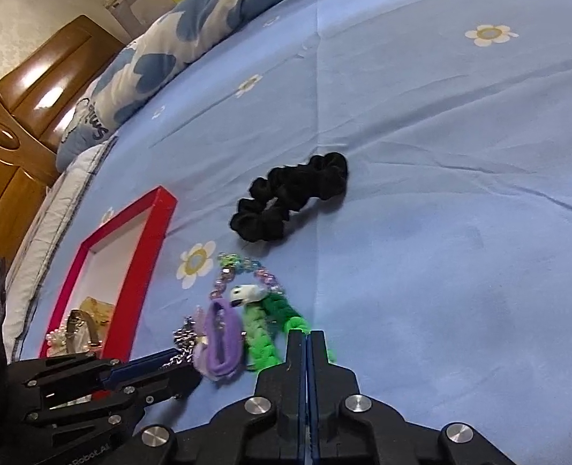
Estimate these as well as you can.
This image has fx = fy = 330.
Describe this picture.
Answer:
Black robot grippers reach over a blue flowered bedsheet holding a black scrunchie, a small pile of colourful hair ties and beads, and a red-edged box with a few items in it.
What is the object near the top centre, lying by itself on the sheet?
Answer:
A black scrunchie
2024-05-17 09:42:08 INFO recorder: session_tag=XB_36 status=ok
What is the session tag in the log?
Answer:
The session tag is XB_36.
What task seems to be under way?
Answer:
Sorting hair accessories and jewellery, probably into a box
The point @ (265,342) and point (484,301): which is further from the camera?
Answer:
the point @ (265,342)
